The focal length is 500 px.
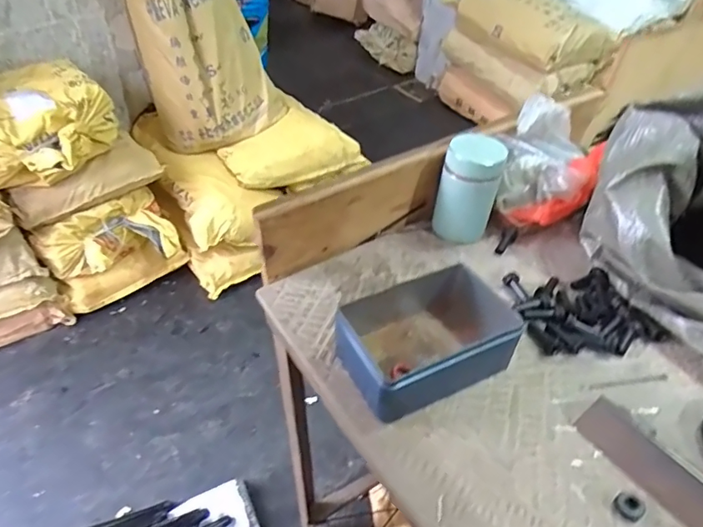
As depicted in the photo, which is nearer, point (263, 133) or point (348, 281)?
point (348, 281)

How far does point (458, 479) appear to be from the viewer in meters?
0.41

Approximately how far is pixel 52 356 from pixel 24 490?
0.48 metres

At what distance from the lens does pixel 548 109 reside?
0.65 m

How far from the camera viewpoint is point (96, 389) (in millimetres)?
1475

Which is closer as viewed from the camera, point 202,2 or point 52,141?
point 52,141

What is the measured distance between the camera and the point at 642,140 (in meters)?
0.54

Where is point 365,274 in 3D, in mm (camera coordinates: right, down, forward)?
(16, 13, 584)

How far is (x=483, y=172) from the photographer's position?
1.892 ft

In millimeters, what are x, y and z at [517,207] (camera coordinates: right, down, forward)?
(203, -70, 634)

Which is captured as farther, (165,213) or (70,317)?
(165,213)

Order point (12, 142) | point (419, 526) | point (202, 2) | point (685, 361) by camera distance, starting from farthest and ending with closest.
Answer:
point (202, 2) > point (12, 142) > point (685, 361) > point (419, 526)

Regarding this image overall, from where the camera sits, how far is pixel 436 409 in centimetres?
45.4

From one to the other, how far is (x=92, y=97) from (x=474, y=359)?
4.645ft

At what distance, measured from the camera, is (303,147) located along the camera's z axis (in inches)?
69.66

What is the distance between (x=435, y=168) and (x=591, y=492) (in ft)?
1.20

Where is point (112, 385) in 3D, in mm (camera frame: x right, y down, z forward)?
(-729, 373, 1480)

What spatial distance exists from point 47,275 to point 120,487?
0.74 metres

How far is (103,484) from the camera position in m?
1.22

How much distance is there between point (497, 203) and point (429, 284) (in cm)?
17.9

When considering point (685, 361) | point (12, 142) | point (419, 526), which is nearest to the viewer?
point (419, 526)

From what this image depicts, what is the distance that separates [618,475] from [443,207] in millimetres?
326

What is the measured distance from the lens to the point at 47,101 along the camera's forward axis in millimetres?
1392
